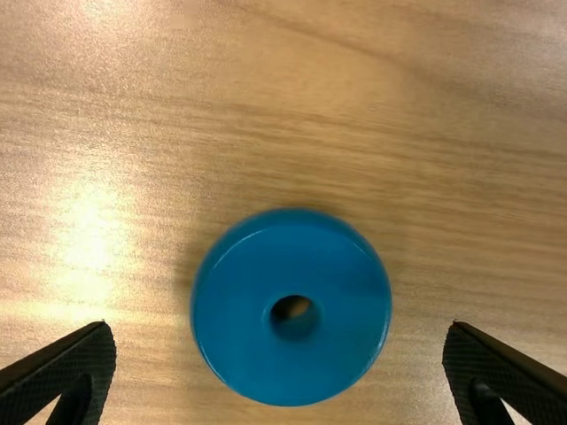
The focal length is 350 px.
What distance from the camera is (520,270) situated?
132 mm

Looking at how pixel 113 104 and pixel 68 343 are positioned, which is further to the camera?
pixel 113 104

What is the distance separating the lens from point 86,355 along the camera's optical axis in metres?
0.082

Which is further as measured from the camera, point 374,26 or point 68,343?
point 374,26

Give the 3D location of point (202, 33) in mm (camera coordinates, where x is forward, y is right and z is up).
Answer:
(112, -25, 60)

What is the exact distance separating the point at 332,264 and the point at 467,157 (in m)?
0.065

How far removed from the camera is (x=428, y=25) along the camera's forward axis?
0.380ft

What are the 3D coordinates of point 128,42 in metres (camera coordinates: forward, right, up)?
(0.111, -0.049, 0.056)

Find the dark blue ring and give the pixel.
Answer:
(240, 328)

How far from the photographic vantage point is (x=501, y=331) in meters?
0.136

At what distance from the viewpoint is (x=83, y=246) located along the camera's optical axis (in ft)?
0.397

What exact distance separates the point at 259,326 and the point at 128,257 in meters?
0.053

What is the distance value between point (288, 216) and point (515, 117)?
0.091 metres

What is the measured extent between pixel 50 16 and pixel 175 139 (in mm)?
54

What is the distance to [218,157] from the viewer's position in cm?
11.9

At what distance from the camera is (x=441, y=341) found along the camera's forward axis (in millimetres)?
135

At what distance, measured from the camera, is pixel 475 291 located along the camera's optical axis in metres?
0.133
